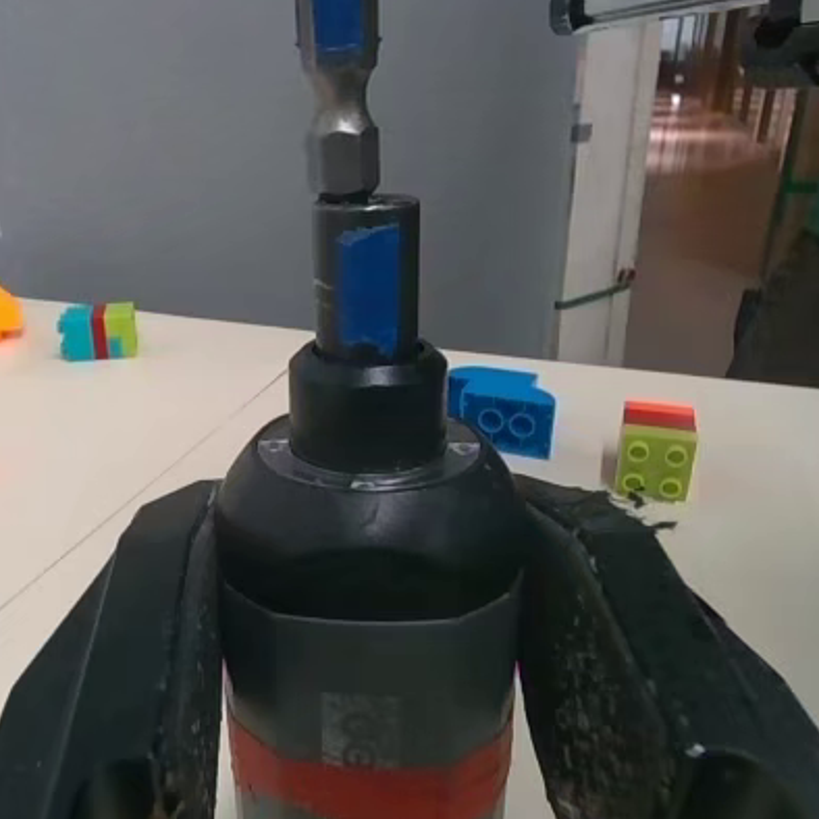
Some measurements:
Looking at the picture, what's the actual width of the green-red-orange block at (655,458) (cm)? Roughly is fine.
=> about 3 centimetres
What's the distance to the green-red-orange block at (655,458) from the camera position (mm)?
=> about 363 millimetres
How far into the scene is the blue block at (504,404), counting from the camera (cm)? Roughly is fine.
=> about 41 centimetres
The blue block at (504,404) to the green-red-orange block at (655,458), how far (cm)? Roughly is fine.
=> about 8 centimetres
